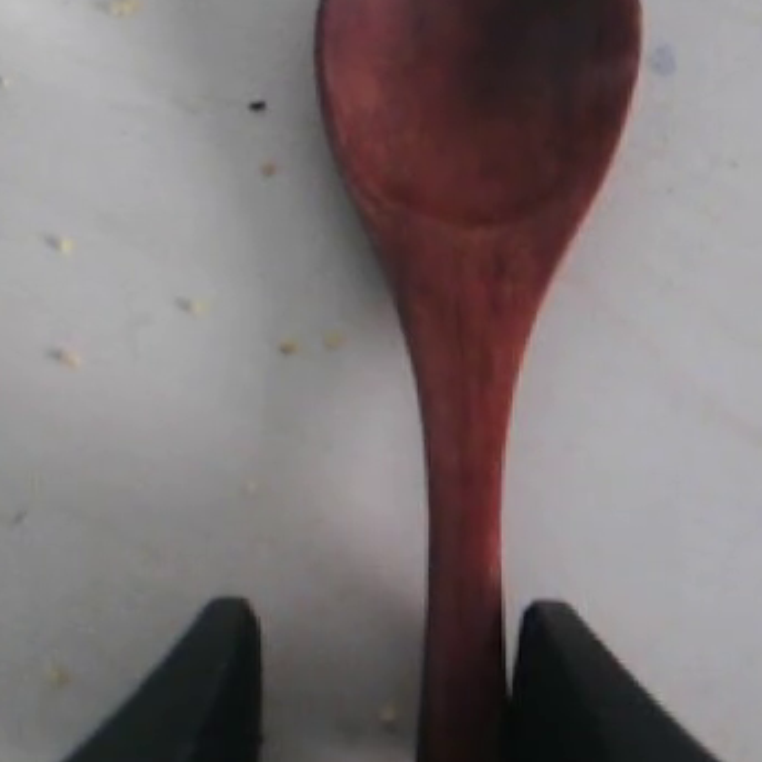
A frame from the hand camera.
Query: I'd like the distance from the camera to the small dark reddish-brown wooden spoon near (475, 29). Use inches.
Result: About 4.9 in
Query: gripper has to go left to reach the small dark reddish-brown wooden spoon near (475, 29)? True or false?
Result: False
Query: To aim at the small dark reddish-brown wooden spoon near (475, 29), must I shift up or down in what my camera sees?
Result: Up
